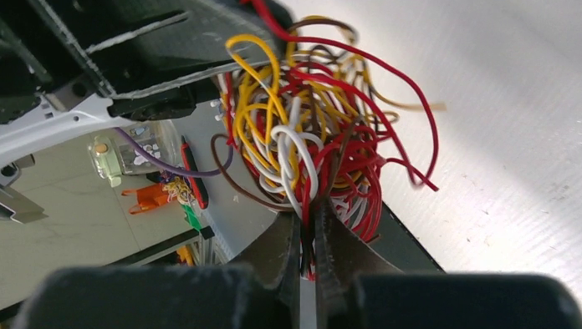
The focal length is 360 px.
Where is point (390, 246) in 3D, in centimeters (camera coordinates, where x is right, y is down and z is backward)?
(9.1, 7.5, -32.5)

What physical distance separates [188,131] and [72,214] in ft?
8.04

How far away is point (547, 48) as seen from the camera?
169 millimetres

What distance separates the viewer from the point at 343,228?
0.330 feet

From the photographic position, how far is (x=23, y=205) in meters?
0.69

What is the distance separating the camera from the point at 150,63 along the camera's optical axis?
0.503 feet

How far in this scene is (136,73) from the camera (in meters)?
0.15

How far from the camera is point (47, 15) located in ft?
0.45

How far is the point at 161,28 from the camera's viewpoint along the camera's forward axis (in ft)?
0.44

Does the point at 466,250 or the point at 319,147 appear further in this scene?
the point at 466,250

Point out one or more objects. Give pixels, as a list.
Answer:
- cables (313, 131)

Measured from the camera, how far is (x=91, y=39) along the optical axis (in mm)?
144

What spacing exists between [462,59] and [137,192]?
298.7 centimetres

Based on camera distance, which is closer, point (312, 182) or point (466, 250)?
point (312, 182)

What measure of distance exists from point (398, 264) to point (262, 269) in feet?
0.91

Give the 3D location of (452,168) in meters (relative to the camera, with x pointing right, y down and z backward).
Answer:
(0.111, 0.002, -0.239)

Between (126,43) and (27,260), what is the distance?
2890mm

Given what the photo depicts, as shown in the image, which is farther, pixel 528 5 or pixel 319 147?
pixel 528 5
